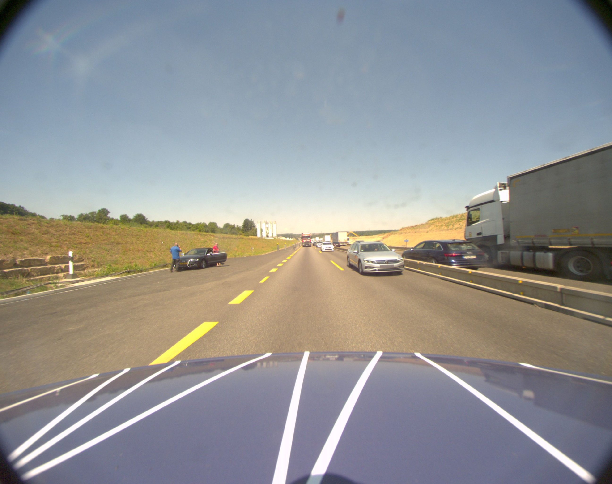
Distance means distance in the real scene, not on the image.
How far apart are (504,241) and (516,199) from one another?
1.79 metres

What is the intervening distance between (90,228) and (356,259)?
710 inches

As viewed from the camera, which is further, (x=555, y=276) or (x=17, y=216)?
(x=17, y=216)

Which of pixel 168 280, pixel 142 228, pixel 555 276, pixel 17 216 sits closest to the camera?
pixel 555 276

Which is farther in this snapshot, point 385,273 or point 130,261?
point 130,261

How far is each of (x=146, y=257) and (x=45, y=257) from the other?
5473mm

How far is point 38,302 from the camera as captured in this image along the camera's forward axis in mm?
7099

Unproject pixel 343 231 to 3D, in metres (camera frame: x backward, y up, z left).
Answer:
(-59.27, 3.53, -10.02)

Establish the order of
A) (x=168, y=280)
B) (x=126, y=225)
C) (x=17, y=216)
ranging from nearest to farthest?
(x=168, y=280) → (x=17, y=216) → (x=126, y=225)

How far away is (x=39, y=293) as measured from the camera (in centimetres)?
804

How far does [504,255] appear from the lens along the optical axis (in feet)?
30.8

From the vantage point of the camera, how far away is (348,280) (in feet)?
29.1

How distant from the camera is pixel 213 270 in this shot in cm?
1459

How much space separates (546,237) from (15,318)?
53.3ft

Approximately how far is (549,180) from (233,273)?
14.2 m

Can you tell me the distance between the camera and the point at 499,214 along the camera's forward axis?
944 centimetres

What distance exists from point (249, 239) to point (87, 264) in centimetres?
3663

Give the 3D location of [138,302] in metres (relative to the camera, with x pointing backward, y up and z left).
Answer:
(-6.62, -1.79, 5.18)

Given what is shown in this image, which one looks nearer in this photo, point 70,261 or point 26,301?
point 26,301

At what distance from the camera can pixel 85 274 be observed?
11347 mm

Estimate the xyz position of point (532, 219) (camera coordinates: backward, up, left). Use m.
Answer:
(-8.04, 0.92, -8.43)

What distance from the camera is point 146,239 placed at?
18263 mm

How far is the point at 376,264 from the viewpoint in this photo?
401 inches
